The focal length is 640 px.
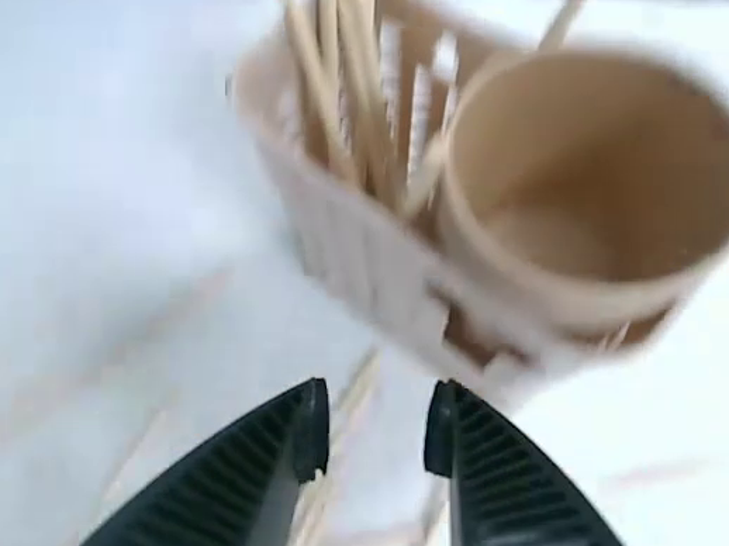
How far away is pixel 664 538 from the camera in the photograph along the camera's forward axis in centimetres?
29.8

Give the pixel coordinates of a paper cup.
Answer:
(596,186)

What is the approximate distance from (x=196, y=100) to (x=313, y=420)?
293 millimetres

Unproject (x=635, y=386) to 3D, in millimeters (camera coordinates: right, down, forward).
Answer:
(132, 56, 318)

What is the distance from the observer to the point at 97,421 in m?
0.319

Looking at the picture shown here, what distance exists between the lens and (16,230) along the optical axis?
352 mm

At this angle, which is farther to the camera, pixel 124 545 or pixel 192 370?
pixel 192 370

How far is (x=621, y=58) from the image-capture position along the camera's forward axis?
17.5 cm

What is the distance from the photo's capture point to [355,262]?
26.6 cm

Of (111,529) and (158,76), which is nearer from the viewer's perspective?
(111,529)

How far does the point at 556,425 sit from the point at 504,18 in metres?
0.233

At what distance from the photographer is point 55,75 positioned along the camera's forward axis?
0.382m

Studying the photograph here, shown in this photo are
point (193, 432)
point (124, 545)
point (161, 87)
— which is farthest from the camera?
point (161, 87)

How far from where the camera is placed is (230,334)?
0.330 metres

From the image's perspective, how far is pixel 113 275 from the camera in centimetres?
34.2

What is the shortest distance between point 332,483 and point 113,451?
4.38 inches

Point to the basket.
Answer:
[349, 242]

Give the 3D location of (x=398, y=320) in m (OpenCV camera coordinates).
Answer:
(0.016, 0.022, 0.291)

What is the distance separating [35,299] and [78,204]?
0.057 m
